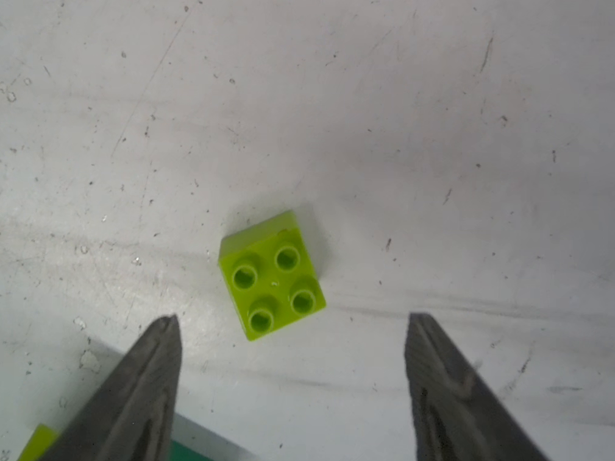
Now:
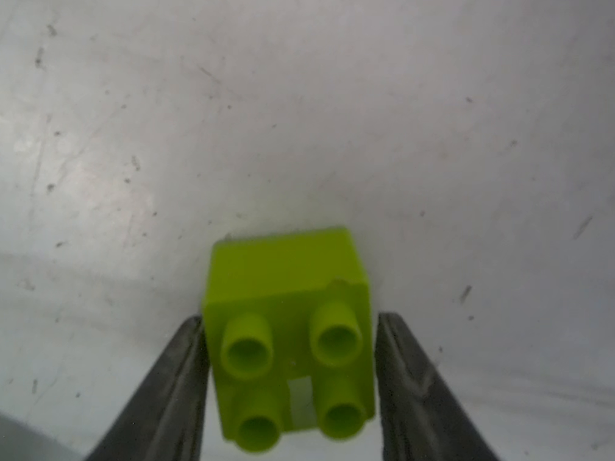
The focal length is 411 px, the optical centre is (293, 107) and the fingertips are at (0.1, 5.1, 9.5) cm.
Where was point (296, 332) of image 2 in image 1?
[268, 260]
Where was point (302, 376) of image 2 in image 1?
[274, 283]
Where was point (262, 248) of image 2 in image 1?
[267, 222]
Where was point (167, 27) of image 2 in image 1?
[210, 109]
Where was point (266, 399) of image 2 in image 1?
[260, 302]
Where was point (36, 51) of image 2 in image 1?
[145, 128]
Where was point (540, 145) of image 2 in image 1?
[413, 151]
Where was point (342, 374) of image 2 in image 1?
[294, 277]
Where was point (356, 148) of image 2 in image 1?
[313, 162]
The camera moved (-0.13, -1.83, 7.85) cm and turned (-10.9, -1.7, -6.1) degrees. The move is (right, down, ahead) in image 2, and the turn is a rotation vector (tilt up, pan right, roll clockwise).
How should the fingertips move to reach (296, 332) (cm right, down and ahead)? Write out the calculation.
Same point in image 1: (268, 260)
Lens distortion: small
With the camera's turn undone = (268, 260) rotated by (10.9, 1.7, 6.1) degrees = (270, 173)
Shift in y = 173 - 332 = -159 px
Pixels from centre = 173 - 107 = 66 px
Depth = (focal length · move down - pixels from centre · move ahead) / shift = (411 · (-1.83) - 66 · 7.85) / (-159) = (-752.13 - 518.1) / (-159) = -1270.23 / (-159) = 8.0 cm
Right of the camera ≈ 0.1 cm
Down from the camera ≈ 4.1 cm
Offset = (right, down, depth) - fingertips = (0.1, 4.1, 8.0) - (0.1, 5.1, 9.5) = (0.0, -1.0, -1.5) cm
Would closing now pinch that exact spot? maybe
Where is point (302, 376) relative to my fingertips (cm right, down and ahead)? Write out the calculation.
Same point in image 1: (274, 283)
Lens distortion: small
With the camera's turn undone = (274, 283) rotated by (10.9, 1.7, 6.1) degrees = (274, 194)
Shift in y = 194 - 376 = -182 px
Pixels from centre = 194 - 107 = 87 px
Depth = (focal length · move down - pixels from centre · move ahead) / shift = (411 · (-1.83) - 87 · 7.85) / (-182) = (-752.13 - 682.95) / (-182) = -1435.08 / (-182) = 7.9 cm
Right of the camera ≈ 0.2 cm
Down from the camera ≈ 4.8 cm
Offset = (right, down, depth) - fingertips = (0.2, 4.8, 7.9) - (0.1, 5.1, 9.5) = (0.1, -0.3, -1.6) cm
Would closing now pinch that exact spot? yes
